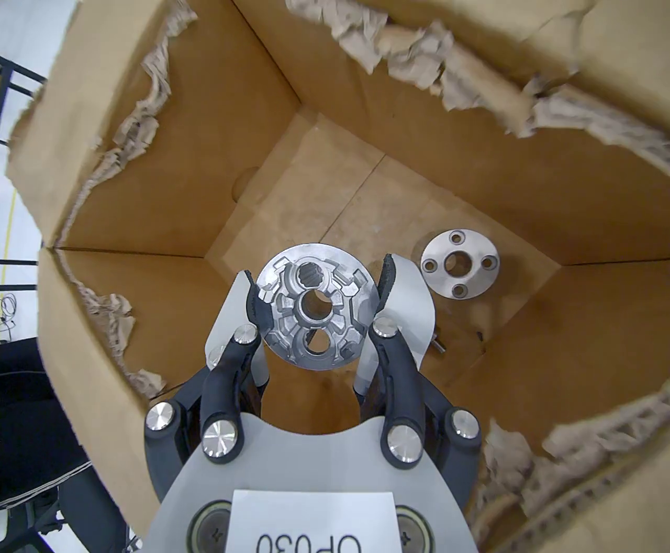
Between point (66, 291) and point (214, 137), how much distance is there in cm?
17.0

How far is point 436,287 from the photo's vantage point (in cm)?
20.2

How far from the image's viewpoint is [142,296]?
0.207 meters

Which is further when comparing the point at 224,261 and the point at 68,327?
the point at 224,261

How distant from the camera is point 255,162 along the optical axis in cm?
28.0

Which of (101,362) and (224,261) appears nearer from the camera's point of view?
(101,362)

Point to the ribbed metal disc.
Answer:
(314, 320)

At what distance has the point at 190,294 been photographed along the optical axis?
9.89 inches

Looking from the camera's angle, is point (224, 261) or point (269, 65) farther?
point (224, 261)

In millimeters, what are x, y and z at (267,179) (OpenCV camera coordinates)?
(-65, -104, 288)

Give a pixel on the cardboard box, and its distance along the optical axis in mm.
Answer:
[157,173], 207 mm

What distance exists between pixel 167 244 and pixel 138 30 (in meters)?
0.180

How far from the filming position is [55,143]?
181 mm

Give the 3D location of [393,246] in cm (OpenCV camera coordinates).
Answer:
(6.8, -2.2, 23.8)

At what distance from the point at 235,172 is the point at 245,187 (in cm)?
2.9

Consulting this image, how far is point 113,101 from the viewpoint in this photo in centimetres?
15.6

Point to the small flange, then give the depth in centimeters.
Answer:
(460, 264), 20.7 centimeters

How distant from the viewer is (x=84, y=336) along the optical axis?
0.165 metres

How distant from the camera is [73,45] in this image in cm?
17.6

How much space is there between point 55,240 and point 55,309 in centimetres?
5.3
